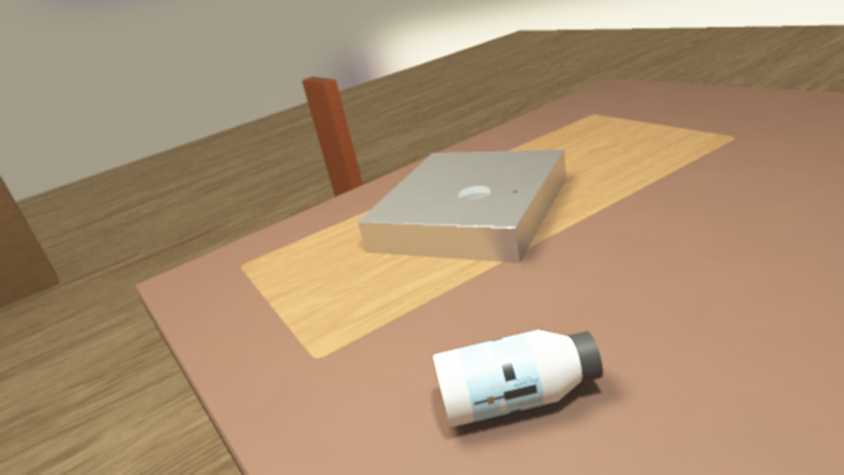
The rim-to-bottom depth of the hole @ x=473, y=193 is 0.7 centimetres.
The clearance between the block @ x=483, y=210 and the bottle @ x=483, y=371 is 14.2 centimetres.
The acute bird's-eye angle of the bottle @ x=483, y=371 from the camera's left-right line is 7°.
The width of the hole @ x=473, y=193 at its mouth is 3.5 centimetres.
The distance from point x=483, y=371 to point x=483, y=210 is 22.9 centimetres.
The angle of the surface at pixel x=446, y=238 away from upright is 0°.
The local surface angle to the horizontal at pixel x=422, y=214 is 0°.
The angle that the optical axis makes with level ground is 27°.
